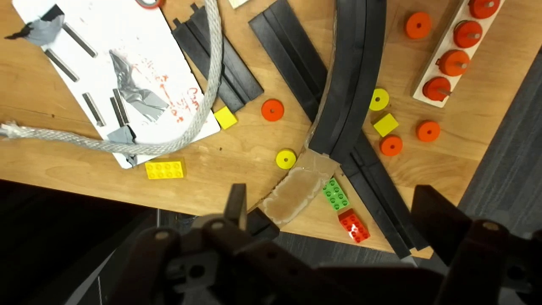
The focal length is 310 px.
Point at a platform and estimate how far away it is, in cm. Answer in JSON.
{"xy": [447, 46], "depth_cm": 46.7}
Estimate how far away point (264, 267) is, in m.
0.085
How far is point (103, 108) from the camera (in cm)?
52.6
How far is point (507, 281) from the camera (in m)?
0.116
